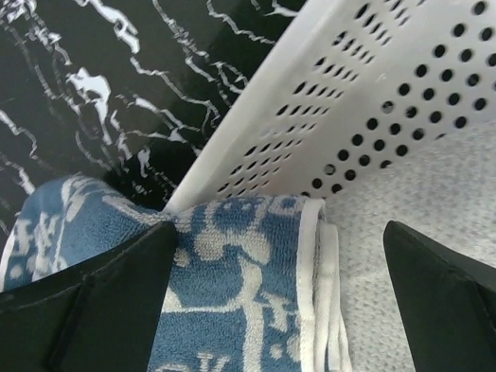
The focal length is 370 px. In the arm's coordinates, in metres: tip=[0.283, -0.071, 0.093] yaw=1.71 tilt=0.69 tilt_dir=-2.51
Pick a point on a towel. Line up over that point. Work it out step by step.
Towel: at (251, 328)
Where the gripper would land: (278, 229)
Error right in the picture ≈ -0.008 m
Error up in the picture ≈ -0.041 m
Picture right, in the arm's axes = (cos(yaw), sin(yaw)) = (cos(1.71), sin(1.71)) = (-0.139, 0.990)
Picture up, in the arm's axes = (-sin(yaw), cos(yaw)) = (-0.990, -0.139)
Move = error right · picture right + error up · picture up = -0.008 · (-0.139, 0.990) + (-0.041) · (-0.990, -0.139) = (0.042, -0.002) m
Goal = tip + move = (0.283, -0.071) + (0.042, -0.002) = (0.325, -0.073) m
Length of the move = √(0.042² + (-0.002)²) = 0.042 m
Lined up already (within 0.02 m)? 0.042 ≥ 0.02, so no
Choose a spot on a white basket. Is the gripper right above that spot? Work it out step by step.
White basket: at (413, 46)
Where the gripper would land: (278, 229)
Error right in the picture ≈ 0.043 m
Error up in the picture ≈ 0.074 m
Picture right, in the arm's axes = (cos(yaw), sin(yaw)) = (cos(1.71), sin(1.71)) = (-0.139, 0.990)
Picture up, in the arm's axes = (-sin(yaw), cos(yaw)) = (-0.990, -0.139)
Move = error right · picture right + error up · picture up = 0.043 · (-0.139, 0.990) + 0.074 · (-0.990, -0.139) = (-0.079, 0.032) m
Goal = tip + move = (0.283, -0.071) + (-0.079, 0.032) = (0.204, -0.039) m
Length of the move = √((-0.079)² + 0.032²) = 0.085 m
Lined up (within 0.02 m)? 0.085 ≥ 0.02, so no
